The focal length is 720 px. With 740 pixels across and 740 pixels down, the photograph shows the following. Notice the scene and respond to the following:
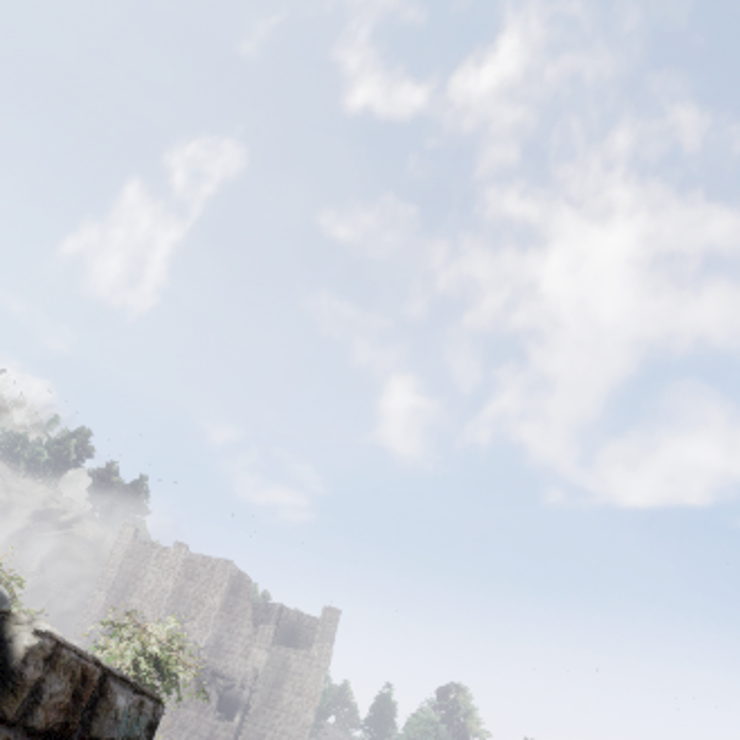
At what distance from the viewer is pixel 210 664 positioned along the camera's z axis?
5543 cm

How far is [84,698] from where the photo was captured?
3078mm

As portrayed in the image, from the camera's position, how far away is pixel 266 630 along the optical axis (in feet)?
199

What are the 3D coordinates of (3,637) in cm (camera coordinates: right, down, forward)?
(-144, 103, 275)

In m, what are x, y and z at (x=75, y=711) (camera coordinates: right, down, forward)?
(-1.26, 1.42, 3.03)

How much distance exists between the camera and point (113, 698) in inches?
130

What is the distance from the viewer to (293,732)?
5738 centimetres

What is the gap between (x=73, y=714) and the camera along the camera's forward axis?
3.02 meters

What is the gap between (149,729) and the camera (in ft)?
12.0

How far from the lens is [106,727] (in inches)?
129

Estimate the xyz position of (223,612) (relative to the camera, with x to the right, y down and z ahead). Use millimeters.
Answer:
(-12718, 20163, 61233)

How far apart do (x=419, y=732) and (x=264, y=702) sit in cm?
2168

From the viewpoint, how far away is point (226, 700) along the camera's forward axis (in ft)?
179
